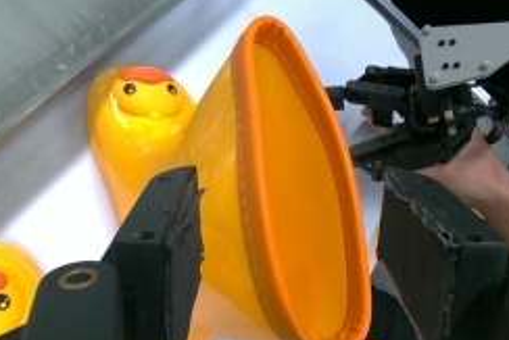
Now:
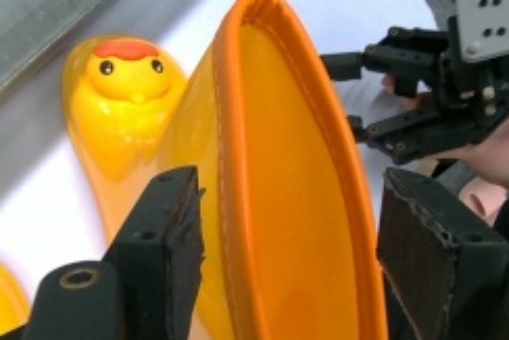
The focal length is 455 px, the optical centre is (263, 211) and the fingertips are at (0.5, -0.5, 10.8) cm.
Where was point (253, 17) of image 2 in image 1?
[261, 38]
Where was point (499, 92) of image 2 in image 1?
[458, 115]
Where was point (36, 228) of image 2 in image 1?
[59, 226]
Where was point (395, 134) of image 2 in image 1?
[374, 153]
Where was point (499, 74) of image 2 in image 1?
[457, 100]
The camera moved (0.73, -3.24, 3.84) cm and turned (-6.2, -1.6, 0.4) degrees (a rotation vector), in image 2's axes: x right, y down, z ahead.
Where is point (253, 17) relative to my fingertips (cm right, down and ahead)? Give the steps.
Match in image 1: (261, 38)
Lens distortion: small
Without the rotation = (261, 38) rotated by (6.2, 1.6, -0.4) degrees = (272, -21)
Parallax in y = -21 - 17 = -38 px
Pixels from centre = -21 - 211 = -232 px
Depth = (focal length * move down - pixels from centre * move ahead) / parallax = (455 * (-3.24) - (-232) * 3.84) / (-38) = (-1474.2 - (-890.88)) / (-38) = -583.32 / (-38) = 15.4 cm
Right of the camera = (x - centre x) * depth / focal length = (253 - 263) * 15.4 / 455 = -0.3 cm
Down from the camera = (y - centre y) * depth / focal length = (17 - 211) * 15.4 / 455 = -6.6 cm
From the fingertips = (right, down, depth) - fingertips = (-0.3, -6.6, 15.4) - (0.5, -0.5, 10.8) = (-0.8, -6.1, 4.6) cm
Between the fingers? no
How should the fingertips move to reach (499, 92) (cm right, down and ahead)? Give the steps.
Match in image 1: (458, 115)
Lens distortion: small
Without the rotation = (458, 115) rotated by (6.2, 1.6, -0.4) degrees = (478, 59)
Parallax in y = 59 - 92 = -33 px
Pixels from centre = 59 - 211 = -152 px
Depth = (focal length * move down - pixels from centre * move ahead) / parallax = (455 * (-3.24) - (-152) * 3.84) / (-33) = (-1474.2 - (-583.68)) / (-33) = -890.52 / (-33) = 27.0 cm
Right of the camera: about 14.2 cm
Down from the camera: about -7.1 cm
From the fingertips = (right, down, depth) - fingertips = (14.2, -7.1, 27.0) - (0.5, -0.5, 10.8) = (13.7, -6.6, 16.2) cm
Between the fingers? no
